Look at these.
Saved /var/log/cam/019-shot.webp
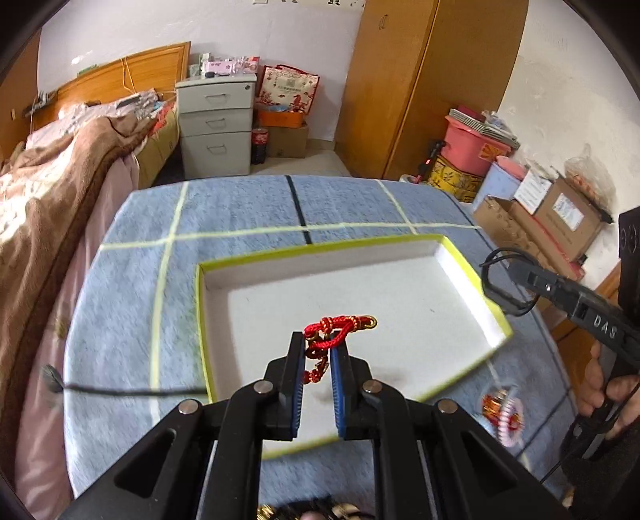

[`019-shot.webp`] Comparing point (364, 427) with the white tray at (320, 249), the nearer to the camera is point (364, 427).
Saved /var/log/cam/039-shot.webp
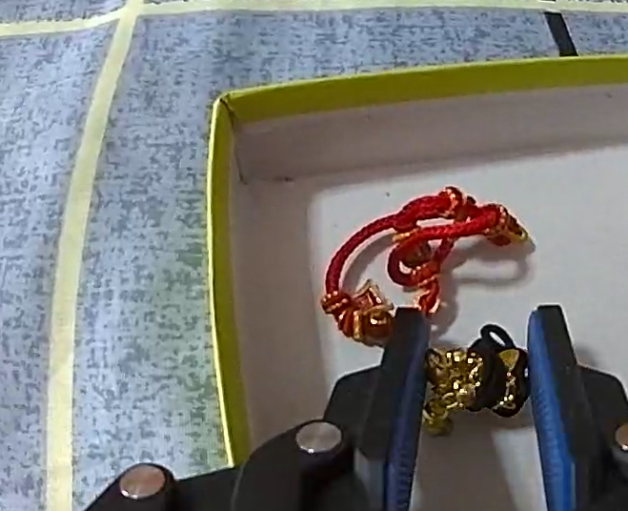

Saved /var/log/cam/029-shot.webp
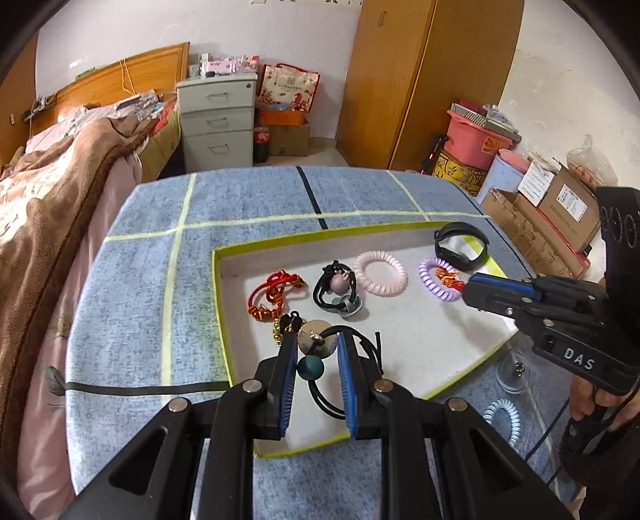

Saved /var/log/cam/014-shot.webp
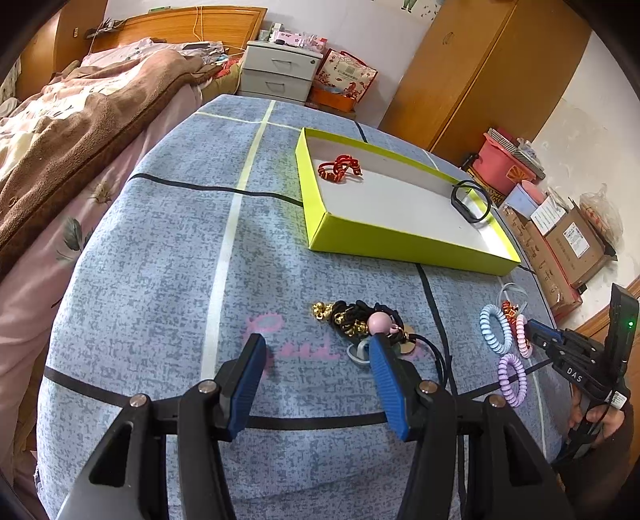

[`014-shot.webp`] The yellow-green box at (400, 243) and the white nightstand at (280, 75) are 130.0 centimetres apart.
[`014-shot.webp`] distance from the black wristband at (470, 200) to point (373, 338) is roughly 33.0 centimetres
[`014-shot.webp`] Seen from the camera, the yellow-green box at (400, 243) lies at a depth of 17.3 centimetres.
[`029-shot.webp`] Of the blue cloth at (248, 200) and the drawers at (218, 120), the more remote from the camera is the drawers.
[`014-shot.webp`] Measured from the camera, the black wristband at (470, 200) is 31.8 centimetres away.
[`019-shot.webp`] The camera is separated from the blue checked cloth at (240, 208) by 28.8 centimetres.
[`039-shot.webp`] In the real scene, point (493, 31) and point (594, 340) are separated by 11.4 centimetres, point to point.
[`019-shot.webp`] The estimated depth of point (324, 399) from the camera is 16.5 centimetres.
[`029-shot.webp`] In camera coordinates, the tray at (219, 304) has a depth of 15.3 centimetres.
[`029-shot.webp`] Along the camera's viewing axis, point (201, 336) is 16.3 centimetres out.
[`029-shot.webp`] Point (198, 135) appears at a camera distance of 99.6 centimetres.
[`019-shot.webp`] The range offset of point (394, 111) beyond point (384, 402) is 80.7 centimetres.
